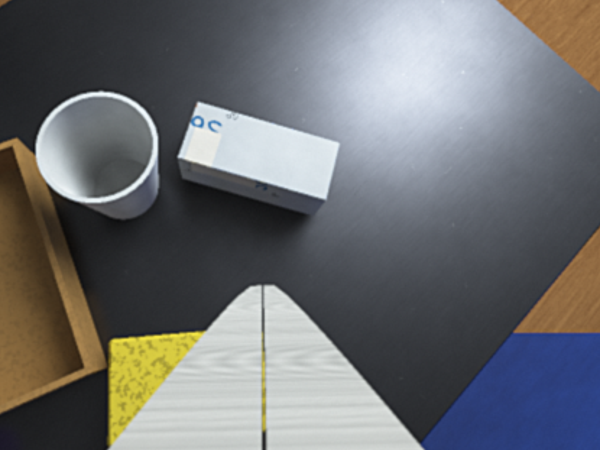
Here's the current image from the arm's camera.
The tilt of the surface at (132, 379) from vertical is 90°.
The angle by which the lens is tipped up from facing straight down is 15°.
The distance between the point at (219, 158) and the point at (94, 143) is 101 mm.
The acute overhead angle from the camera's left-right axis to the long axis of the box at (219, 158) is 14°.
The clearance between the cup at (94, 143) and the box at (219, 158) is 16 mm.
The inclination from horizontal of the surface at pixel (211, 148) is 0°.
